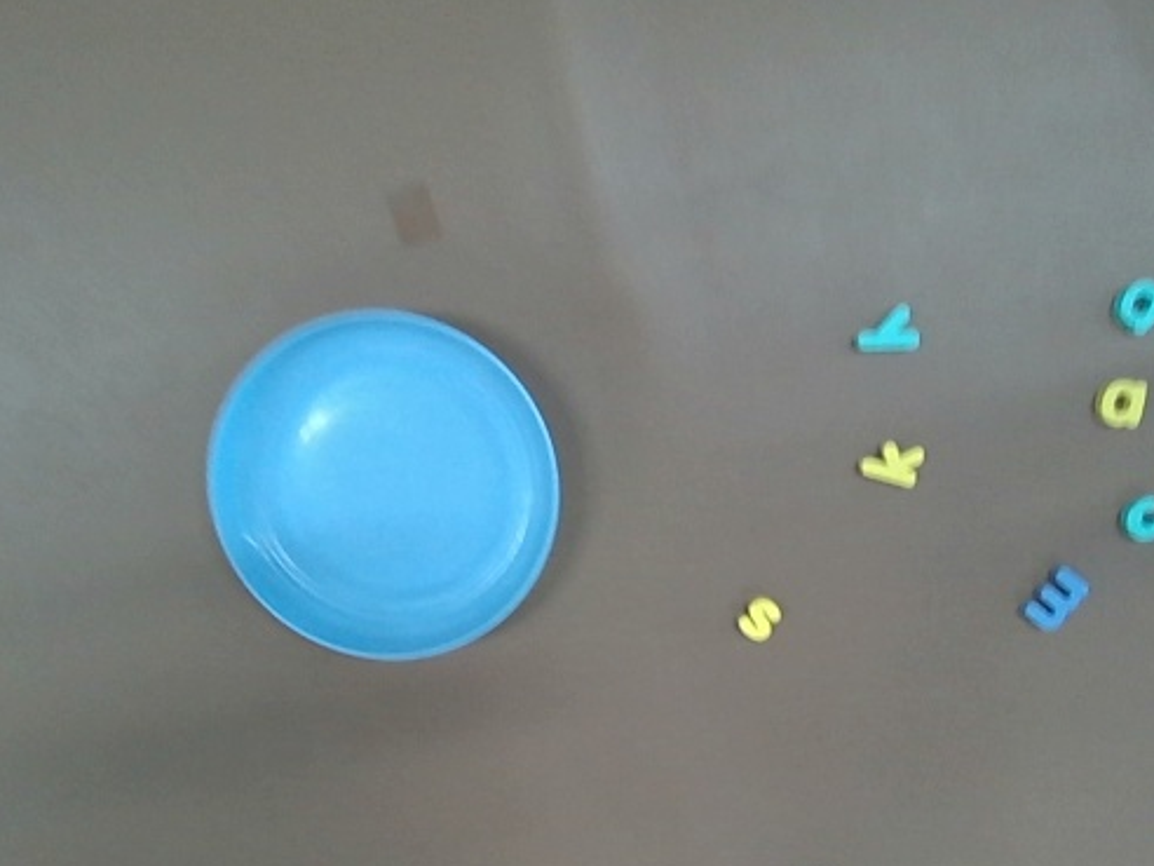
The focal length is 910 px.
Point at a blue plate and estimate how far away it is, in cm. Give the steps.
Location: (381, 458)
Edge pixels: (256, 357), (510, 611)
Size in the image = sqrt((510 - 256)^2 + (611 - 357)^2) = 359 px
Real size: about 19.9 cm
Depth = focal length * real size / size in the image = 910 * 19.9 / 359 = 50.4 cm
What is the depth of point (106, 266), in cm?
50.7
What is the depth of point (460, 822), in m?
0.585
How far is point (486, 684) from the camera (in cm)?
56.4
